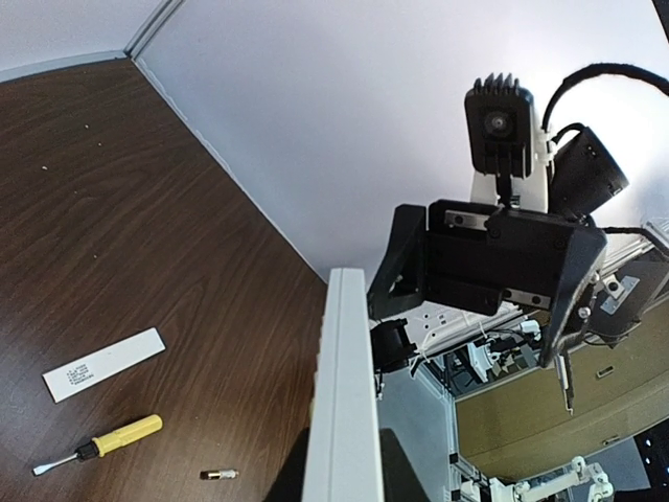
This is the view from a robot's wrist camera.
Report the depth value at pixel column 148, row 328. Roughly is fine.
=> 36 centimeters
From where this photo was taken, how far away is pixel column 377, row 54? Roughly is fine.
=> 56 centimeters
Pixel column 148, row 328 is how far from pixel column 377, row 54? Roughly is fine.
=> 57 centimeters
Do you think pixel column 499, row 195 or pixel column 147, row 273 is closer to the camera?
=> pixel column 499, row 195
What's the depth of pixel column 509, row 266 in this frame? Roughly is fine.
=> 20 centimeters
